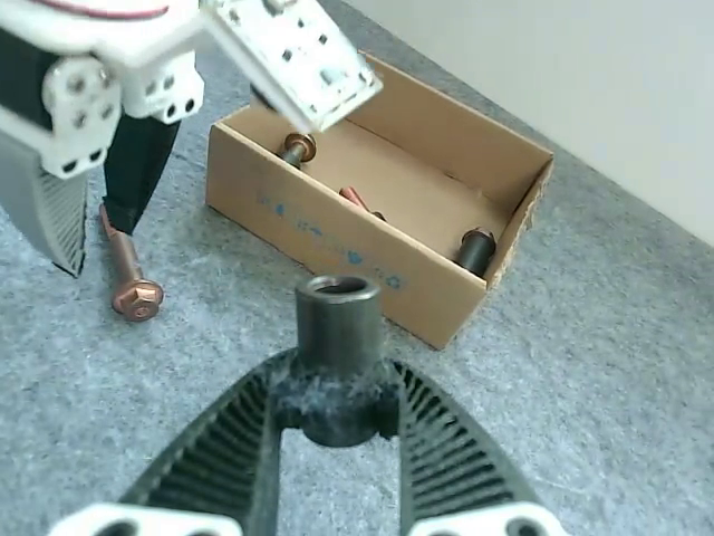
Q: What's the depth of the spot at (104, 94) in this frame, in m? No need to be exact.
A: 0.15 metres from the camera.
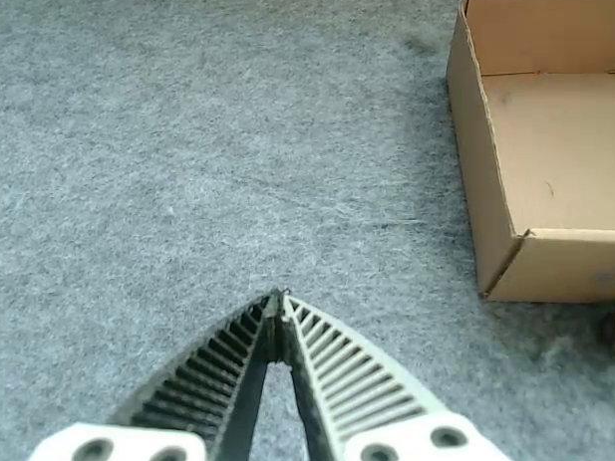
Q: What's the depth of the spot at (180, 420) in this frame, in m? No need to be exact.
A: 0.08 metres from the camera.
